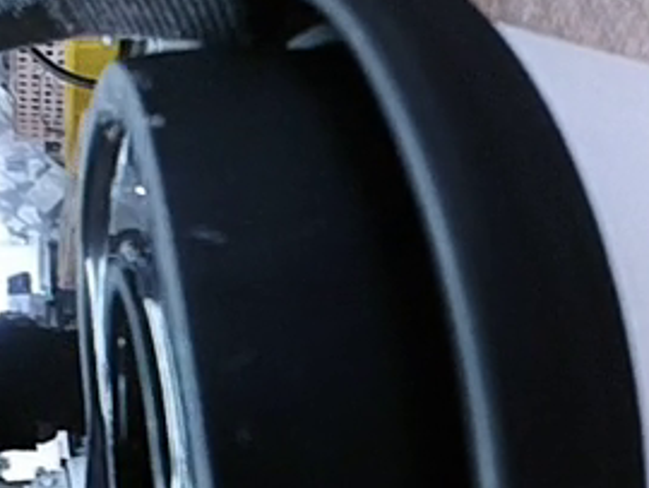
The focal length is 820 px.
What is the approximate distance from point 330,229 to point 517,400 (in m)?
0.016

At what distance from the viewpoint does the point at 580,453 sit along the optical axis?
0.046 m

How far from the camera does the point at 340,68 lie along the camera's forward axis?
0.059 meters

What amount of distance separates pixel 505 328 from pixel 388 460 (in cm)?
1.1

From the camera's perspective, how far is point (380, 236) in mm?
52

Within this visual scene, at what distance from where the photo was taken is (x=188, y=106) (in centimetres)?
5.6

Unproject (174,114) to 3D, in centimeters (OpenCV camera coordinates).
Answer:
(-1.0, -0.9, 5.5)

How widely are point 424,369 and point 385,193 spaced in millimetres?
12

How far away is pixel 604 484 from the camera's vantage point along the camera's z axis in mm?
46

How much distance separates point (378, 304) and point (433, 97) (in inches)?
0.54

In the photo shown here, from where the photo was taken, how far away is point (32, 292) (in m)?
3.669

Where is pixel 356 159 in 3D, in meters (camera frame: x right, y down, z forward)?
(0.002, -0.006, 0.054)

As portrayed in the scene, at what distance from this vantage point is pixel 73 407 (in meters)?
2.617

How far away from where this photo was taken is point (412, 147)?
0.050m

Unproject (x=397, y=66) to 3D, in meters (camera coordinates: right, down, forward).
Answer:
(0.005, -0.012, 0.053)

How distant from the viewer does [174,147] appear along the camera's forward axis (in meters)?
0.053
